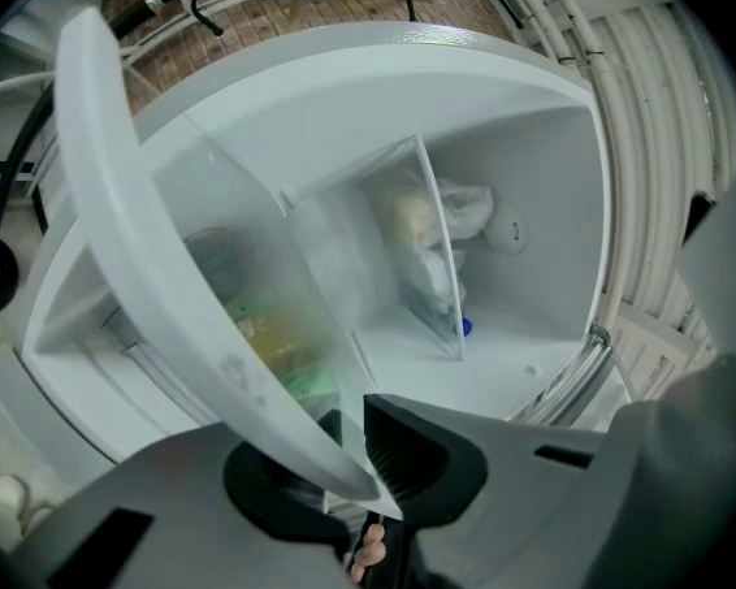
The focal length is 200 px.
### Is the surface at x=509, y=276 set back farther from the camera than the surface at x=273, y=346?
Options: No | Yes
Yes

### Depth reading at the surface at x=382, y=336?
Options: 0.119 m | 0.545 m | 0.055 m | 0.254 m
0.545 m

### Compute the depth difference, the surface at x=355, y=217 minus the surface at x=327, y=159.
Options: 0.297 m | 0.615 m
0.297 m

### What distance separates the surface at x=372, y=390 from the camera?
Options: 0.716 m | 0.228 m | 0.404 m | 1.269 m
0.404 m

